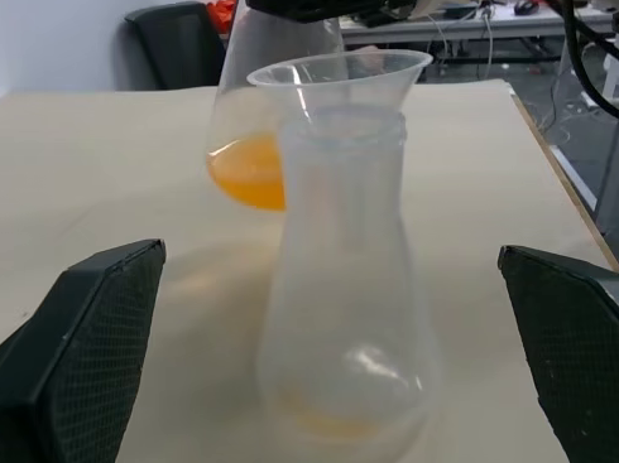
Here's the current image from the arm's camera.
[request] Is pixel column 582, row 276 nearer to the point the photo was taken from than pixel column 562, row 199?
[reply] yes
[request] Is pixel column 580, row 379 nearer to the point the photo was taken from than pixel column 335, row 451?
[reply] yes
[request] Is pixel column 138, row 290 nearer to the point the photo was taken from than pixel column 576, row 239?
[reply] yes
